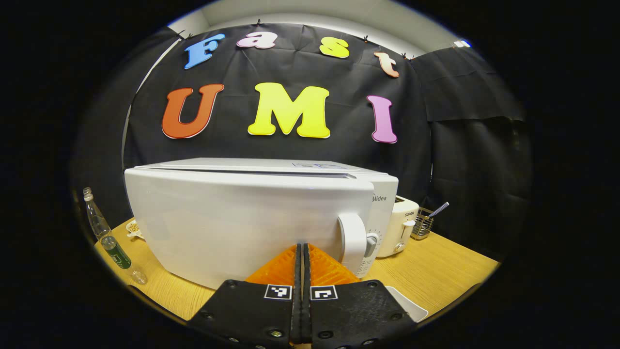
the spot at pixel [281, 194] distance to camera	5.1 in.
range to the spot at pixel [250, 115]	22.0 in.
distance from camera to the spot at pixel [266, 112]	22.8 in.
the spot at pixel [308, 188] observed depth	5.3 in.
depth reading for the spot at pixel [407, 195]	30.5 in.
